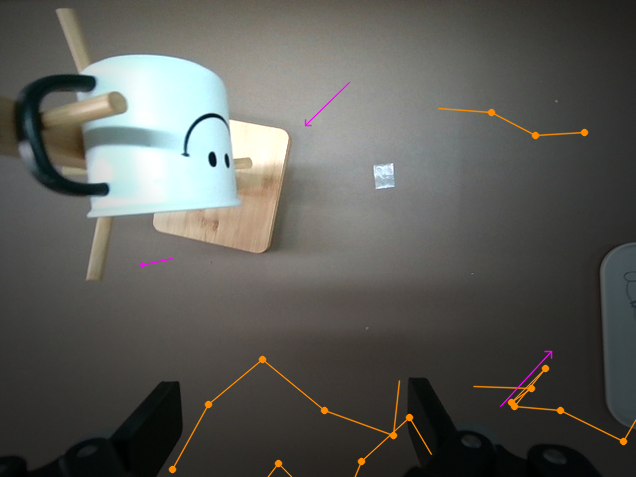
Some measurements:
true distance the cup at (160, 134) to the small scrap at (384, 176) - 31.5 cm.
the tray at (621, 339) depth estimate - 45.0 cm.
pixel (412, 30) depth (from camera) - 46.4 cm.
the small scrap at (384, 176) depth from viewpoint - 47.8 cm.
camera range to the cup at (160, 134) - 21.3 cm.
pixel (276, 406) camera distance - 51.3 cm.
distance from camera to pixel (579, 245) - 45.3 cm.
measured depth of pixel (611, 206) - 44.6 cm.
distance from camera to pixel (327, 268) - 49.4 cm.
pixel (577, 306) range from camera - 45.7 cm.
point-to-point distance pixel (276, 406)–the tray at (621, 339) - 43.1 cm.
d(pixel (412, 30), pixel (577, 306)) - 38.7 cm.
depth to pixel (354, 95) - 47.7 cm.
